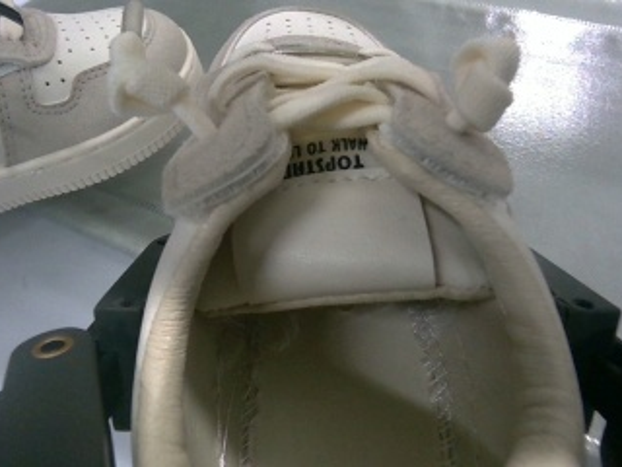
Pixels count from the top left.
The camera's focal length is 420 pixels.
The distance from the camera to point (613,370) is 67 millimeters.
Seen from the camera, point (63,203) lies at a depth of 189 millimeters.
From where the picture was taken, point (10,100) is about 124 millimeters away.
The distance separating point (61,283) and point (613,370) is roughly 181 millimeters.
The scene depth at point (61,283) is 169 millimeters.
In this image, the depth of point (545,176) is roughly 193 millimeters.
